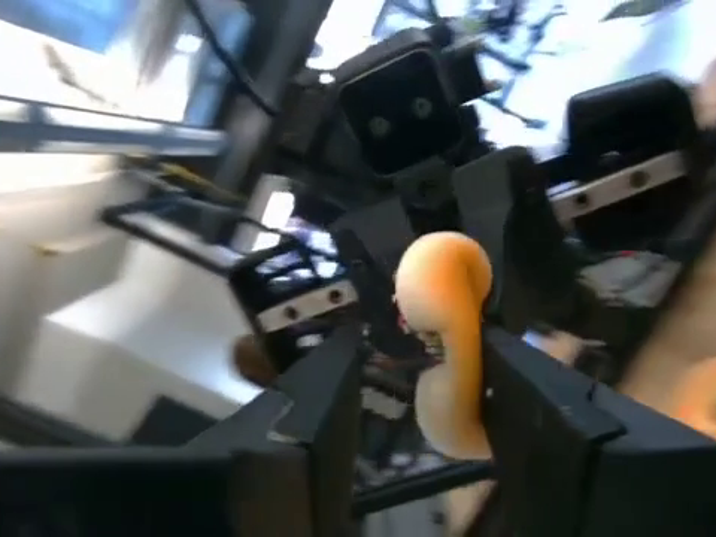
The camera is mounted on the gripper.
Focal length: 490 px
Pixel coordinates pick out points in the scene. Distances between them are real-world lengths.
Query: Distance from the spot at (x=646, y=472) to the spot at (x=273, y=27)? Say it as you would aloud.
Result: Three hundred ninety-three centimetres.
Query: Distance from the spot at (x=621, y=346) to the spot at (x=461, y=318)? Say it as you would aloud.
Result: Forty-three centimetres.
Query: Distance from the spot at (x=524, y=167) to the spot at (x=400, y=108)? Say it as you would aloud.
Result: Five centimetres.
